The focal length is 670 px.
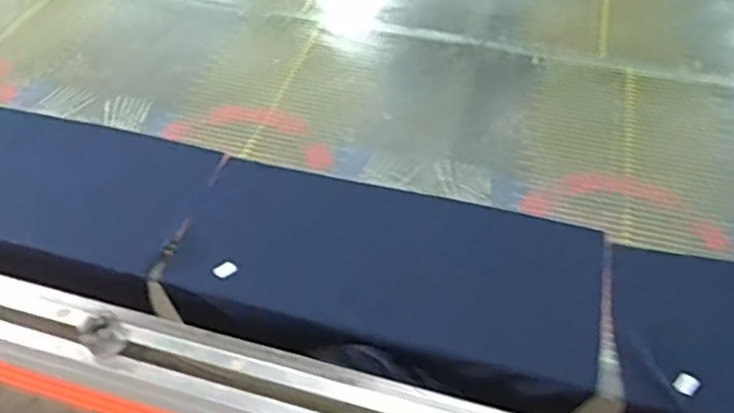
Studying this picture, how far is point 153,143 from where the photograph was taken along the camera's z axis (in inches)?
36.50

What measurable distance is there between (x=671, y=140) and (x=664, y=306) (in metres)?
0.256

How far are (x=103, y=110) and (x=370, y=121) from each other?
1.270 ft

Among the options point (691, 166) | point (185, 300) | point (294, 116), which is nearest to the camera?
point (185, 300)

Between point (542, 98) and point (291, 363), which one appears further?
point (542, 98)

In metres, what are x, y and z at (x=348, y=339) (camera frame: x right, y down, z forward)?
(-0.020, 0.143, 0.740)

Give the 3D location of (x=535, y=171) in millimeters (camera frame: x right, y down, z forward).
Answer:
(218, -46, 867)

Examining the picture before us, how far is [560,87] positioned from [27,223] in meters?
0.756

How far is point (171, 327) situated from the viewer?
0.717 m

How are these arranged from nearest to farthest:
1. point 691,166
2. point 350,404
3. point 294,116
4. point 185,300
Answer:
point 350,404, point 185,300, point 691,166, point 294,116

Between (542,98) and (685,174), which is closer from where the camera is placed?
(685,174)

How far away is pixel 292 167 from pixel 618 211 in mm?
417

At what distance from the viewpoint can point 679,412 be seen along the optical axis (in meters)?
0.675

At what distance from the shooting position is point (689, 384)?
69.0 centimetres

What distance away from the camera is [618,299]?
742mm

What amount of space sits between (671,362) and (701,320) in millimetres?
68

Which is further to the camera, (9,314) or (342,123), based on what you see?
(342,123)

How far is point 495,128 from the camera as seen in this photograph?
0.921m

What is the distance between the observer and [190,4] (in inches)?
44.62

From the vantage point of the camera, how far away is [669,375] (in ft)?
2.292

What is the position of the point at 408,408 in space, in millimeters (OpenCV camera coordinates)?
(39, 189, 650)

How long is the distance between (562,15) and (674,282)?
19.43 inches

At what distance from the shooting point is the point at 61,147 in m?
0.928
